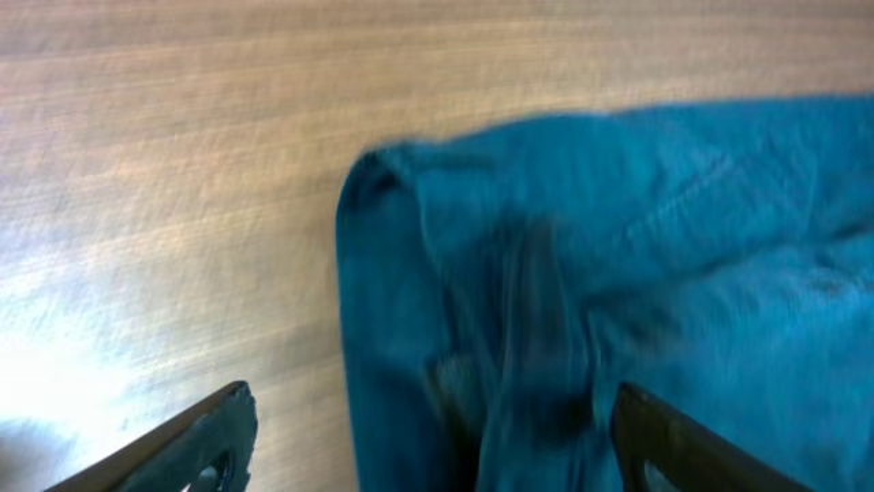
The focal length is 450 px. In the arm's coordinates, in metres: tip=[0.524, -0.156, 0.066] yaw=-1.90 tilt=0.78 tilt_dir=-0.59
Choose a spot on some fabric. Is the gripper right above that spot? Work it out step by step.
Fabric: at (583, 252)
Where the gripper would land: (384, 393)
Gap right in the image: about 0.087 m
Gap up in the image: about 0.060 m
Image right, in the arm's axes = (cos(yaw), sin(yaw)) = (cos(-1.90), sin(-1.90)) = (-0.323, -0.946)
Image up, in the arm's axes = (-sin(yaw), cos(yaw)) = (0.946, -0.323)
Move = gap right * image right + gap up * image up = 0.087 * (-0.323, -0.946) + 0.060 * (0.946, -0.323) = (0.029, -0.102) m
Target = tip + move = (0.524, -0.156) + (0.029, -0.102) = (0.553, -0.258) m
Length of the move = sqrt(0.029^2 + (-0.102)^2) = 0.106 m
Lined up (within 0.02 m)? 0.106 >= 0.02, so no
